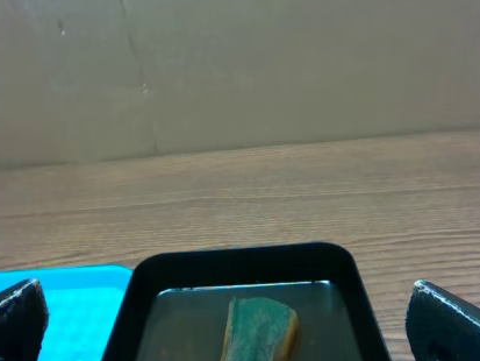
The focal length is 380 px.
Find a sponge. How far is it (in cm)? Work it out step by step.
Pixel: (263, 320)
Edge pixels: (225, 332), (293, 345)
Span in the image = √((293 - 225)² + (345 - 332)²) = 69 px
Real span ≈ 5.2 cm
Depth = focal length × real span / span in the image = 380 × 5.2 / 69 = 28.6 cm
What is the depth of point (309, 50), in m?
0.562
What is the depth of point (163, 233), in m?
0.447
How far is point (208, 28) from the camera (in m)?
0.554
